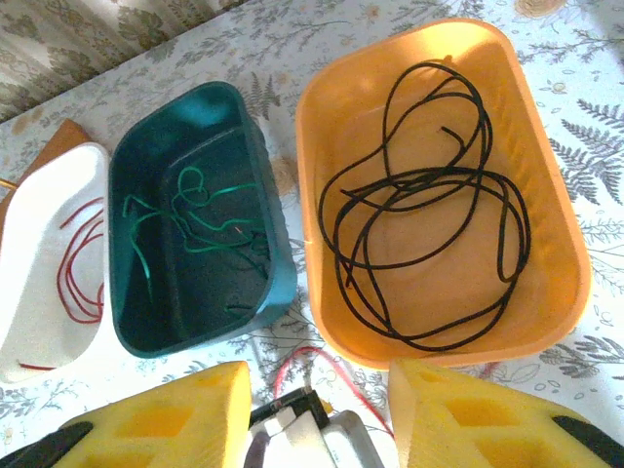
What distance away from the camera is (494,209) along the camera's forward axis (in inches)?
11.28

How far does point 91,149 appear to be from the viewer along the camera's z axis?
42.0cm

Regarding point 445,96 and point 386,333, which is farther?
point 445,96

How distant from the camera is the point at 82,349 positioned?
1.358 ft

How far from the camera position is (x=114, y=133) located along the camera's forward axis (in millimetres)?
516

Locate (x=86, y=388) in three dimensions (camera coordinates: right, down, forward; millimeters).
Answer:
(-242, 164, 399)

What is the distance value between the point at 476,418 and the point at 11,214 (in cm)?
53.2

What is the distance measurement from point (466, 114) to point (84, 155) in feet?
1.334

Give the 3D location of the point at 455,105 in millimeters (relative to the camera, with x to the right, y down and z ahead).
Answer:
(120, -109, 322)

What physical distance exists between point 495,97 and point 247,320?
254 mm

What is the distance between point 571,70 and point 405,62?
131mm

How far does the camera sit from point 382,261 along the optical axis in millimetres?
308

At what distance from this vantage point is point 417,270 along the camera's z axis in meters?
0.295

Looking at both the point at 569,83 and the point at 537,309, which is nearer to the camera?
the point at 537,309

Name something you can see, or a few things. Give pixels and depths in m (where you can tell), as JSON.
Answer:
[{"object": "white bin", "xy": [38, 185], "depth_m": 0.451}, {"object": "green cable", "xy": [201, 249]}, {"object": "black cable", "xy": [417, 210]}, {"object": "teal bin", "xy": [278, 244], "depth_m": 0.286}]

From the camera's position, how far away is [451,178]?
0.999ft

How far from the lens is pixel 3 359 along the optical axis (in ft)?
1.193

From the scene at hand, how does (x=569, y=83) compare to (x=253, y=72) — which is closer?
(x=569, y=83)
